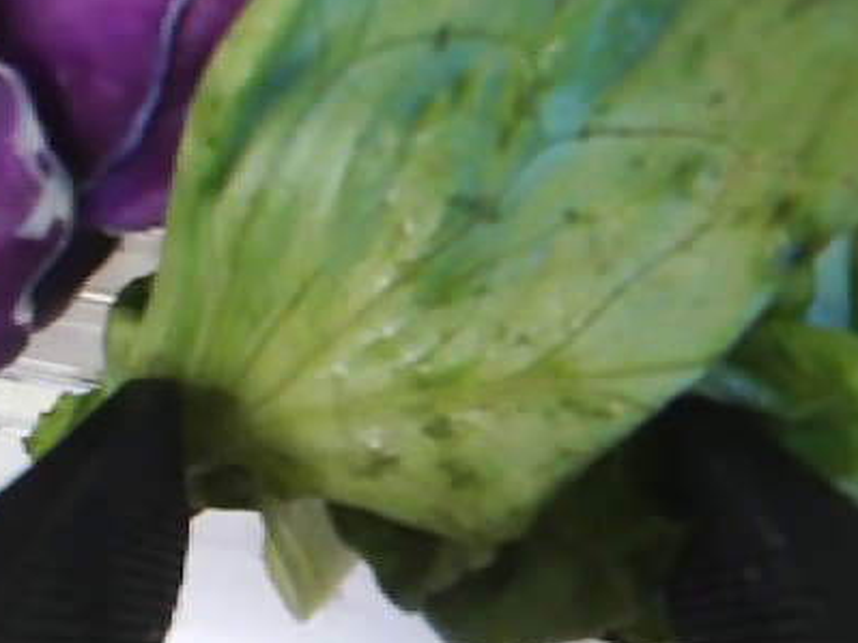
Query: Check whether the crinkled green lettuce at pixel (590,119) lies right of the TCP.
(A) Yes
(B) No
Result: A
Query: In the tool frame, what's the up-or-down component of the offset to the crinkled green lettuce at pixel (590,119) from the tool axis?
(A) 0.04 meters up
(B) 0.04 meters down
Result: A
